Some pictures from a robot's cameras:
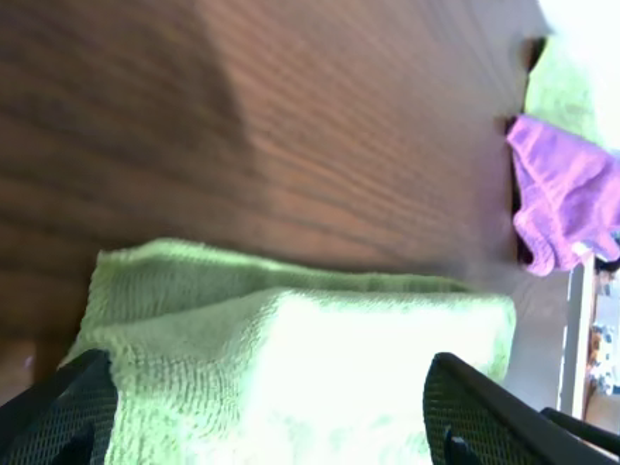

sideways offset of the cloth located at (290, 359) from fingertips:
right: 0.9 cm
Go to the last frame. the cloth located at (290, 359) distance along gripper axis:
4.4 cm
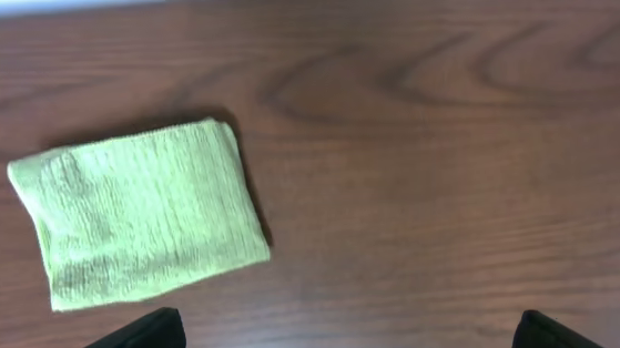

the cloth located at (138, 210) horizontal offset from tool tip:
left: 15.9 cm
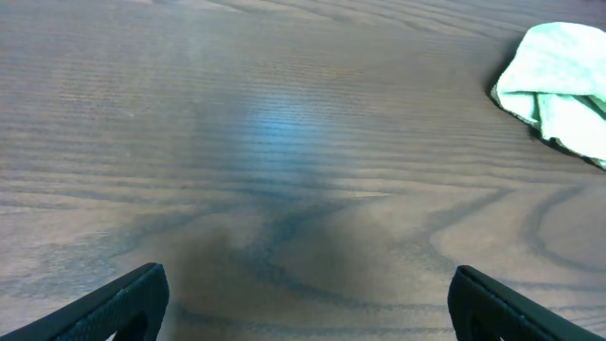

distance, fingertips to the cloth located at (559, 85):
32.2 cm
